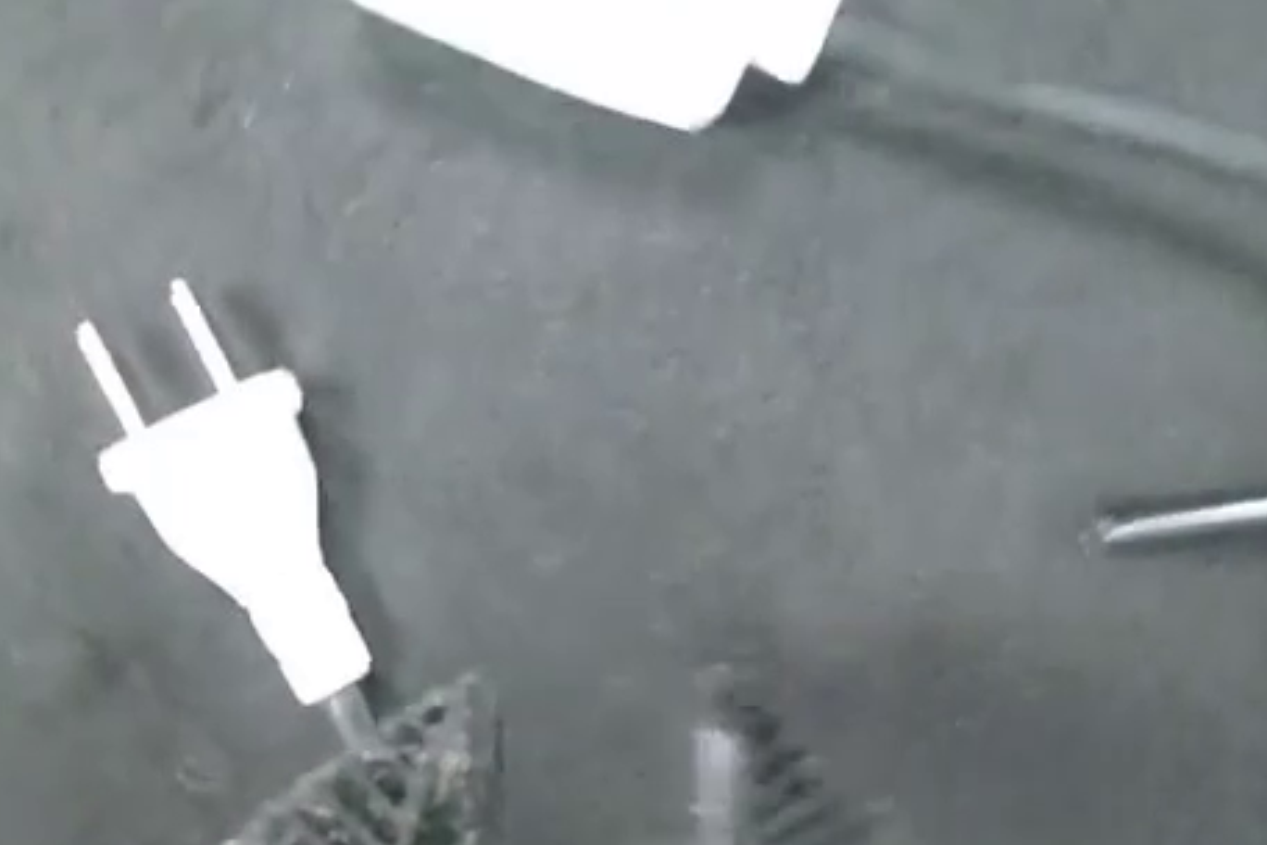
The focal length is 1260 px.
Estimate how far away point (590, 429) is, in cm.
16.1
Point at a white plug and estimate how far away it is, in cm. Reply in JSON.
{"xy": [220, 473], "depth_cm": 15.7}
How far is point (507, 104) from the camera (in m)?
0.157
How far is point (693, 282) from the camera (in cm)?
15.8
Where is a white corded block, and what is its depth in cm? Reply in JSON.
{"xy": [640, 9], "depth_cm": 13.7}
